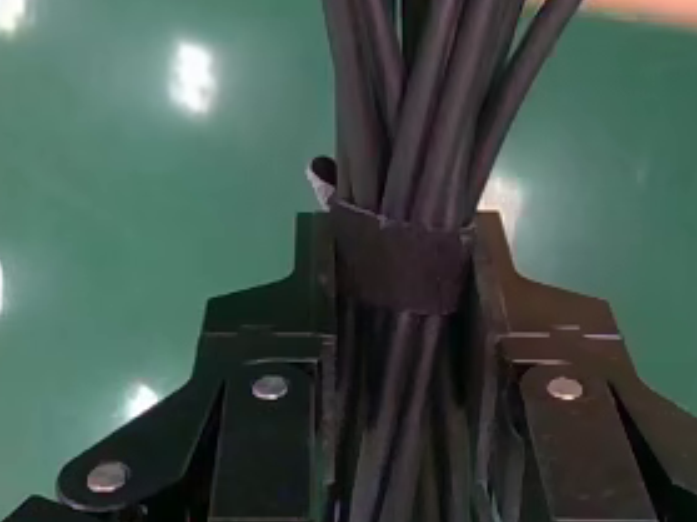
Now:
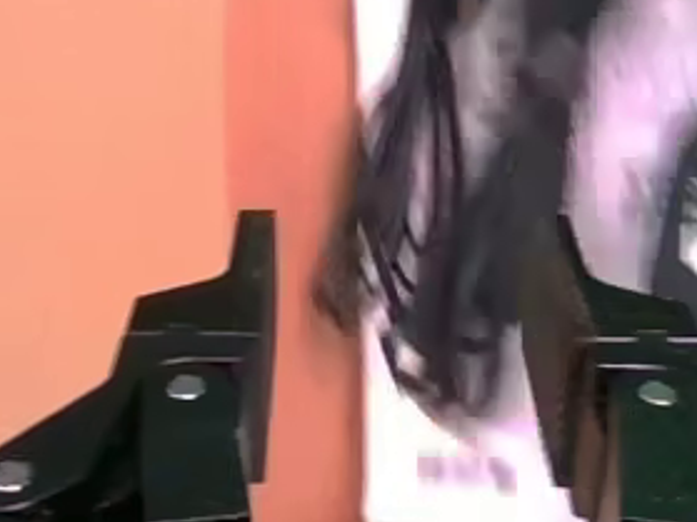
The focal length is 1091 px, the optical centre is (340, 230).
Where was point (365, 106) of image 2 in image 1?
out of view
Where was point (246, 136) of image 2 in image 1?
out of view
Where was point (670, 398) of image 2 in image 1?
on the gripper
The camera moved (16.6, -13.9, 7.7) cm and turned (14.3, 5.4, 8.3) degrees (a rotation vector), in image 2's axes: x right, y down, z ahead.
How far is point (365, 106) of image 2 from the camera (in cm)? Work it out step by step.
Match in image 1: out of view, so can't triangulate
Depth: about 33.6 cm
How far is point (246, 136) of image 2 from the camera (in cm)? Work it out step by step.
Match in image 1: out of view, so can't triangulate
Depth: about 31.3 cm
